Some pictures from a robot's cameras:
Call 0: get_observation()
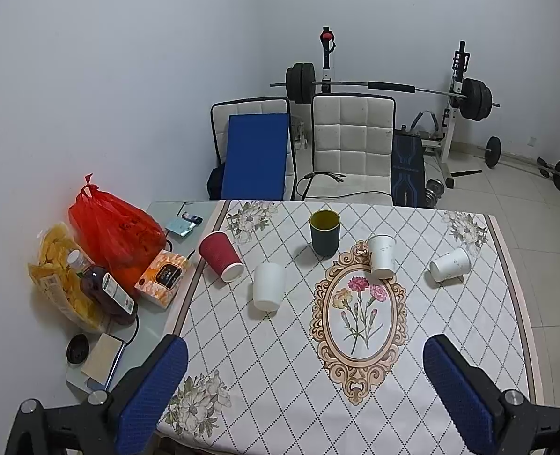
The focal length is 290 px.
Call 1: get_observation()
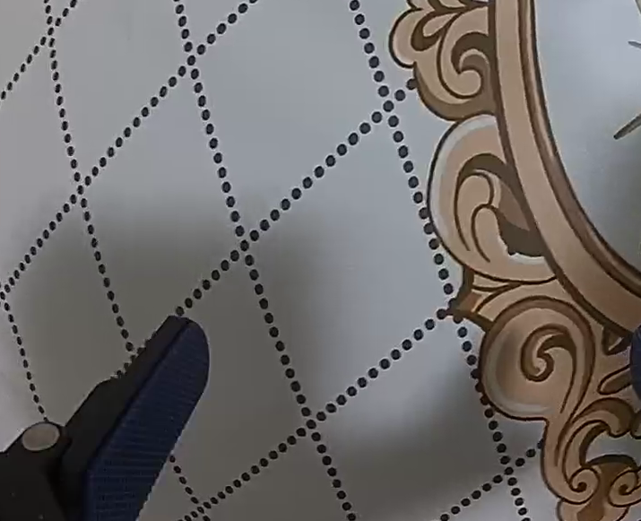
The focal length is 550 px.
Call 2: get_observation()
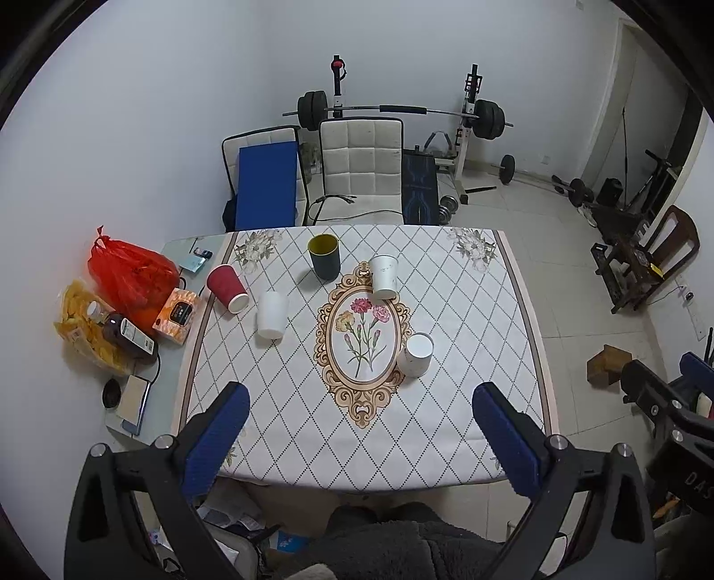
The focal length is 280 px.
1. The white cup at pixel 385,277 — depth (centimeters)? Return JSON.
{"value_cm": 63}
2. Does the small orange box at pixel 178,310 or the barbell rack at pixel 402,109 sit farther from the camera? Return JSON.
{"value": "barbell rack"}
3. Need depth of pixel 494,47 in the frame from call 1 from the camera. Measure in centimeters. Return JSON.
{"value_cm": 16}
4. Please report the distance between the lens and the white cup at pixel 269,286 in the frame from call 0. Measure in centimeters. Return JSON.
{"value_cm": 62}
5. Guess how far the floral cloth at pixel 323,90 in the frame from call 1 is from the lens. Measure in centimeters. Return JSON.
{"value_cm": 17}
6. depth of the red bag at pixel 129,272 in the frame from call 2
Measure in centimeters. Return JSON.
{"value_cm": 54}
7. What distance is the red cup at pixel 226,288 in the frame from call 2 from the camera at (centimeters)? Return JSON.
{"value_cm": 62}
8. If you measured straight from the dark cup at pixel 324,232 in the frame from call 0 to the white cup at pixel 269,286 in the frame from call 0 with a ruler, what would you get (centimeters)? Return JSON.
{"value_cm": 18}
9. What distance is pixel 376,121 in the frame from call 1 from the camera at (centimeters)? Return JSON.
{"value_cm": 17}
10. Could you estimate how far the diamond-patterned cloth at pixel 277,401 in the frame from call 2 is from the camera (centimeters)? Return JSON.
{"value_cm": 53}
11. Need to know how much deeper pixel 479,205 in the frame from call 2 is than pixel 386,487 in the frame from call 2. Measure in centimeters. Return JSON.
{"value_cm": 159}
